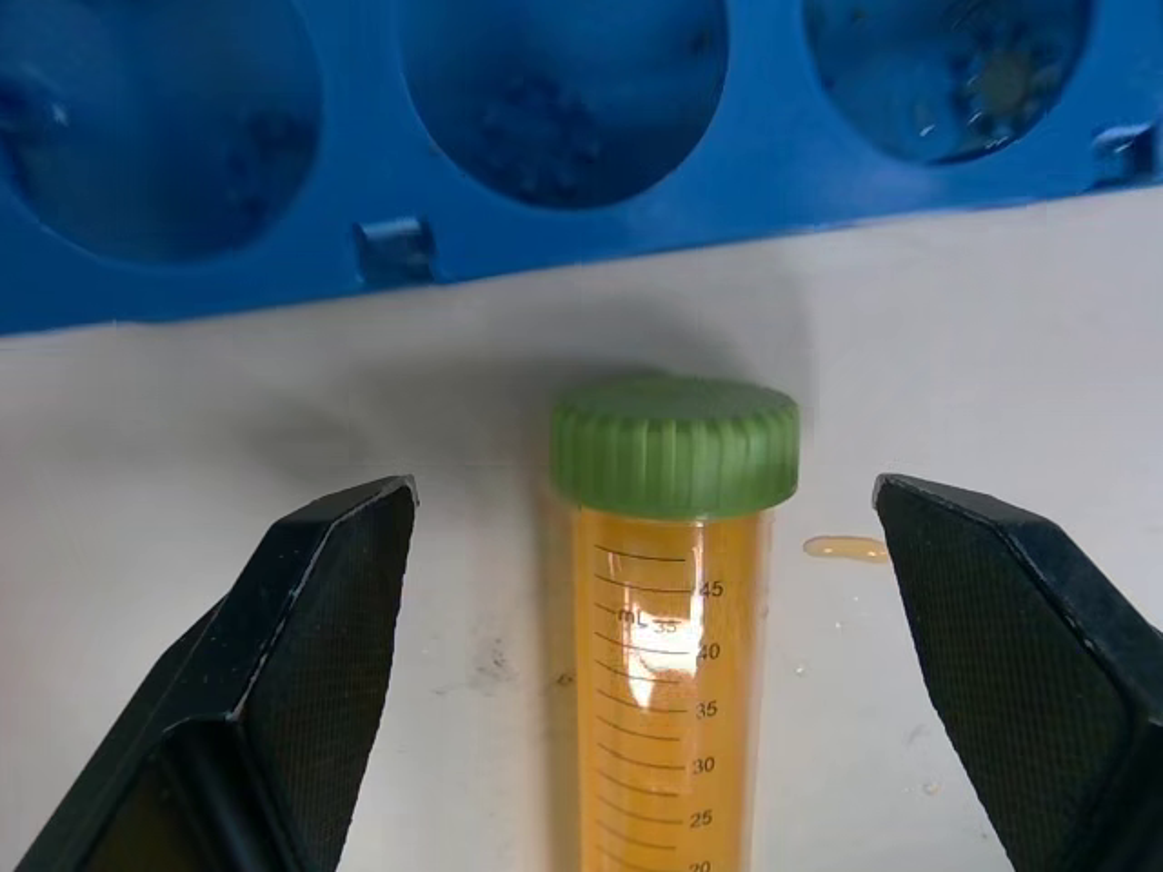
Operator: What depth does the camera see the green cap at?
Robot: 9.4 centimeters.
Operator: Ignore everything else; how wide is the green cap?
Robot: 3.4 centimeters.
